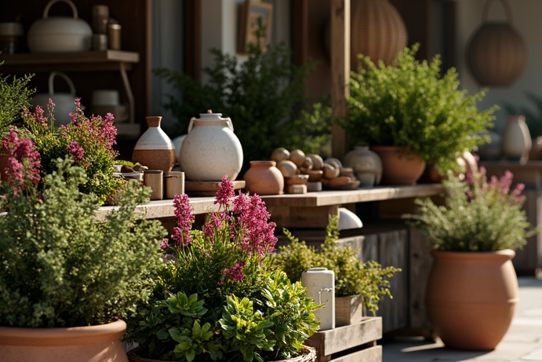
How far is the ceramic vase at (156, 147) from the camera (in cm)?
569.9
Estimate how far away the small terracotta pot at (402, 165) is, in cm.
768.8
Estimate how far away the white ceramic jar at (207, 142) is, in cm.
597.7
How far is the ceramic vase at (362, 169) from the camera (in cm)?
736.3
